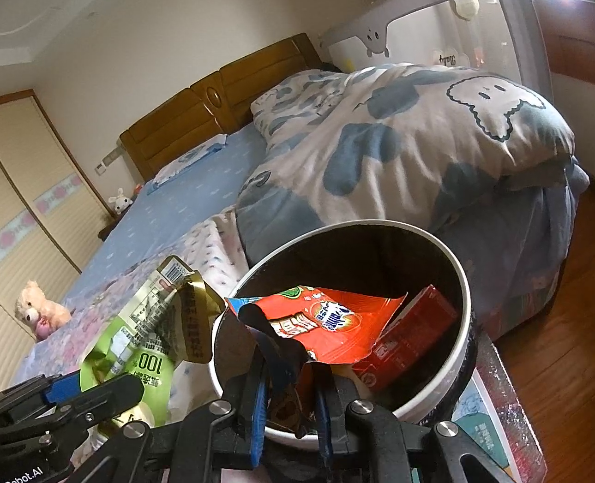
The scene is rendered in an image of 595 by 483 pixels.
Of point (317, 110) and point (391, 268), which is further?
point (317, 110)

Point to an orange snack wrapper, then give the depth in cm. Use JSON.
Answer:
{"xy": [322, 322], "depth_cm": 9.8}

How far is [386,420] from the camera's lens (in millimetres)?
66

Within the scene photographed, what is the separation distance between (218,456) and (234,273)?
317 mm

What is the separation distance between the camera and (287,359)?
0.089 meters

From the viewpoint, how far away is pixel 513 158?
291mm

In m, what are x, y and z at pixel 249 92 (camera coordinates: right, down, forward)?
(-0.366, -1.222, 2.057)

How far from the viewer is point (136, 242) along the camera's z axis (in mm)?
1033

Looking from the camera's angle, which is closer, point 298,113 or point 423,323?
point 423,323

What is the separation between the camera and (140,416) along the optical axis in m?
0.117

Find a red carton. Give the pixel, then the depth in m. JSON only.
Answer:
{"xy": [414, 332], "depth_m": 0.182}

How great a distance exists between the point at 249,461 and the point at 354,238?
0.236 meters

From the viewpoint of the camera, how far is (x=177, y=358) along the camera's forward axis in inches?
5.74

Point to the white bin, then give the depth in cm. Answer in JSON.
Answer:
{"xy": [460, 286], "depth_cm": 16.3}

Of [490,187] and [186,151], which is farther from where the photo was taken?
[186,151]

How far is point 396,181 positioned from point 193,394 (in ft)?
1.036

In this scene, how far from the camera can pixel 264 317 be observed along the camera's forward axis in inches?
3.80

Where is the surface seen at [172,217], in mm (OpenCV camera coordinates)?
(-484, -104, 1034)

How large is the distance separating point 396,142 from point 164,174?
79.89 inches

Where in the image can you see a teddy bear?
[39,308]

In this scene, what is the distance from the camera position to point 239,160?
124.2 centimetres
